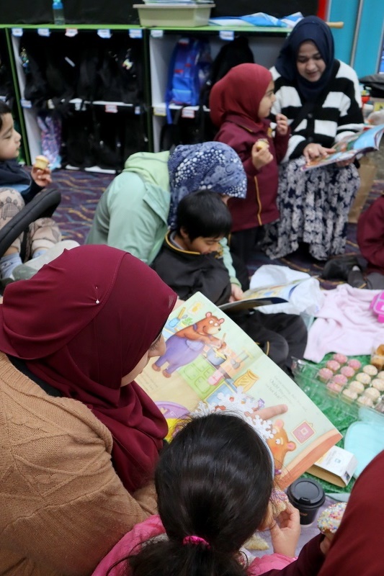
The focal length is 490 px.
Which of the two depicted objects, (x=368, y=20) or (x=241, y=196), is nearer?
(x=241, y=196)

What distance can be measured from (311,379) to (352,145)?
1381 millimetres

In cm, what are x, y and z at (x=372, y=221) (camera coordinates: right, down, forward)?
(100, -37, 272)

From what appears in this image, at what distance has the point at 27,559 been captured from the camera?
0.92 m

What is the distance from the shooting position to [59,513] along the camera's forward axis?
802 millimetres

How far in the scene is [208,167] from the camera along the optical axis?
2012 mm

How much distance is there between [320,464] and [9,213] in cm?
135

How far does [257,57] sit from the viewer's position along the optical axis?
3.82 m

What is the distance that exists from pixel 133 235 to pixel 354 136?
1.59 m

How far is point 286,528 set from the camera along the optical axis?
1.06 metres

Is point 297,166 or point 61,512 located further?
point 297,166

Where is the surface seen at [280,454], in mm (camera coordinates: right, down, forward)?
(232, 436, 1282)

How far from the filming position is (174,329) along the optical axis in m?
1.53

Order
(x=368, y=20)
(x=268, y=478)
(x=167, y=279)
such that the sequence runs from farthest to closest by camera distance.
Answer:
(x=368, y=20)
(x=167, y=279)
(x=268, y=478)

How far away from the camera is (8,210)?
1772 mm

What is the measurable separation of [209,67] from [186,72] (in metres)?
0.19

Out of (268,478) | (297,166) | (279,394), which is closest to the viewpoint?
(268,478)

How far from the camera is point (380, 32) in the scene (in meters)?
4.30

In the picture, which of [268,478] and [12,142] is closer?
[268,478]

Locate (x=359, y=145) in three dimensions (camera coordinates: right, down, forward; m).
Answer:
(0.87, -0.74, 2.54)

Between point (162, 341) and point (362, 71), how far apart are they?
434 cm

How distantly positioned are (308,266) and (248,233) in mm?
457

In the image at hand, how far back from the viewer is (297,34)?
2.79 meters
